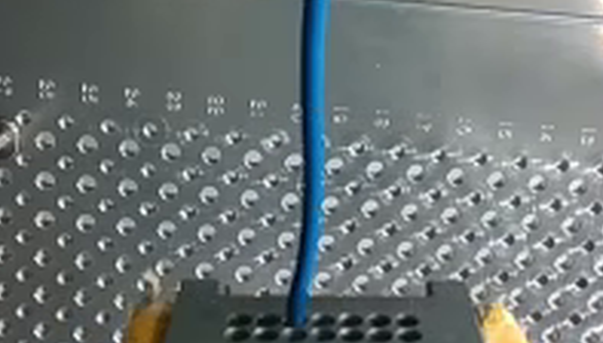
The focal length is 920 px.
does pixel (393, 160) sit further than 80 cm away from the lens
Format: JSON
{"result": false}

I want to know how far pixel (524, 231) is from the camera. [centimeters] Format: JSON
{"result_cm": 45.7}

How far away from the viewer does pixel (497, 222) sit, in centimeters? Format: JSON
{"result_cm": 45.7}

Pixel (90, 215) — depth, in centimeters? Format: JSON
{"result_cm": 45.8}

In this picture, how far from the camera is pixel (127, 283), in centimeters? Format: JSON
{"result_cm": 46.4}

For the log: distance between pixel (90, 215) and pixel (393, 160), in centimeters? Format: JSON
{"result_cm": 15.2}

